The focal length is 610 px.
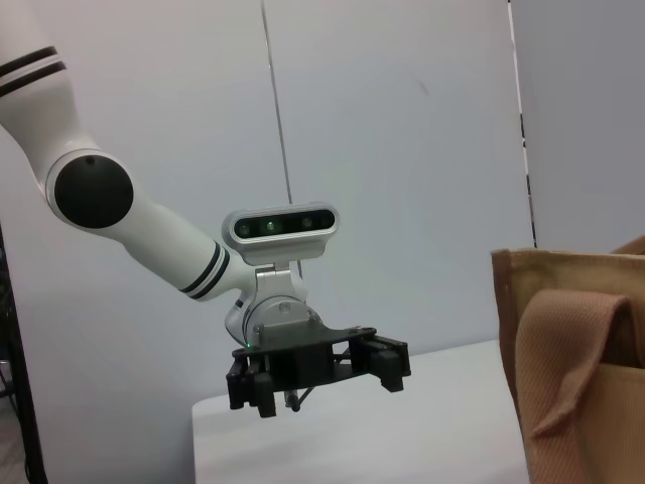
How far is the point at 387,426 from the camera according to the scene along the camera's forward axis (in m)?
0.76

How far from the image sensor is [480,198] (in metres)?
1.01

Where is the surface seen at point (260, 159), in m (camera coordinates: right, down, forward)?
(-0.105, -0.127, 0.926)

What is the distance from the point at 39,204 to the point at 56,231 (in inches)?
1.69

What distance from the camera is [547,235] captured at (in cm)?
101.1

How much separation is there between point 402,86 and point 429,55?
0.215 feet

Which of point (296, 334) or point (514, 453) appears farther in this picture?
point (514, 453)

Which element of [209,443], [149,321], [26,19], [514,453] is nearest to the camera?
[26,19]

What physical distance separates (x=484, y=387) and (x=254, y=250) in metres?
0.48

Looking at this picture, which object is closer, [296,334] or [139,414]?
[296,334]

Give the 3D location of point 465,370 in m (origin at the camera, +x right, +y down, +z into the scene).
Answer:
(0.204, 0.191, 0.920)

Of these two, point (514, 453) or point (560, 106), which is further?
point (560, 106)

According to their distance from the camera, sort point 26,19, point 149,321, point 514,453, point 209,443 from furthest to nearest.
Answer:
point 149,321 → point 209,443 → point 514,453 → point 26,19

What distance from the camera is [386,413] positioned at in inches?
31.36

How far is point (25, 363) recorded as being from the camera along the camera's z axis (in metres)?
0.86

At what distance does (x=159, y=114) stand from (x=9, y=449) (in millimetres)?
1787

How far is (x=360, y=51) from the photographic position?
0.95m

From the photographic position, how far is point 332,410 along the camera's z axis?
2.722 ft

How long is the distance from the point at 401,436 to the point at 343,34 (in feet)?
1.94

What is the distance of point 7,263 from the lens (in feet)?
2.78

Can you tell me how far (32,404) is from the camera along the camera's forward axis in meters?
0.87

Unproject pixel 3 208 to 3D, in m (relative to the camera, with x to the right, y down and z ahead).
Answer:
(-0.442, -0.048, 0.837)

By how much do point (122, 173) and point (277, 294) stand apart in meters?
0.17
